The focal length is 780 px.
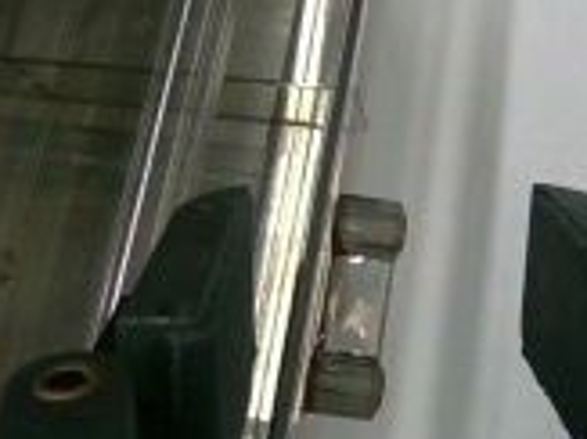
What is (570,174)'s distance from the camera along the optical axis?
211 mm

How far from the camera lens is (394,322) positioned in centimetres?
20.9

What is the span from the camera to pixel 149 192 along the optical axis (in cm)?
9.7

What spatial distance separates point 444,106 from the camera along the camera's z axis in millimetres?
223

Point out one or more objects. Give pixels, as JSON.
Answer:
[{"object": "small clear drawer handle", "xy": [358, 304]}]

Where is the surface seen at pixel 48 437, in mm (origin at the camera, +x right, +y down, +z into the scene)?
(-19, 17, 64)

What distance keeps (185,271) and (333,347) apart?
0.160ft

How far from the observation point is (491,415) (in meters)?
0.198

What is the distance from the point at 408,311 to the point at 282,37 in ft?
0.282

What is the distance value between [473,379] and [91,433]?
0.153m

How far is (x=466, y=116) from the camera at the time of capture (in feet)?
0.726

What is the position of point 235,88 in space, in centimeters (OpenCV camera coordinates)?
(-1.0, -2.4, 14.5)

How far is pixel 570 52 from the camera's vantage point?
0.725 feet

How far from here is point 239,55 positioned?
5.71 inches
